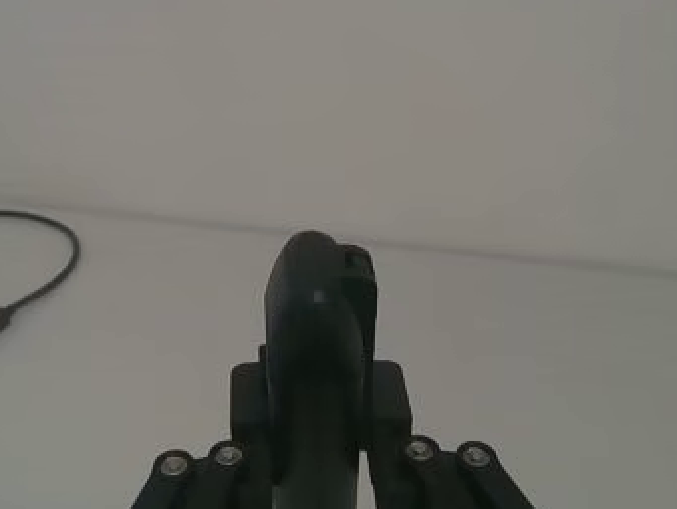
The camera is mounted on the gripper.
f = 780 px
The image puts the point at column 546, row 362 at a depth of 53.4 cm.
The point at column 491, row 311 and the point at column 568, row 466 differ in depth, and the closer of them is the point at column 568, row 466.
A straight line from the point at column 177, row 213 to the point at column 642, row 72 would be 40.0 cm long.
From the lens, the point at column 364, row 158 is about 65.7 cm away.
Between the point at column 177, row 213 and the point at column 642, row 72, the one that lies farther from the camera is the point at column 177, row 213.
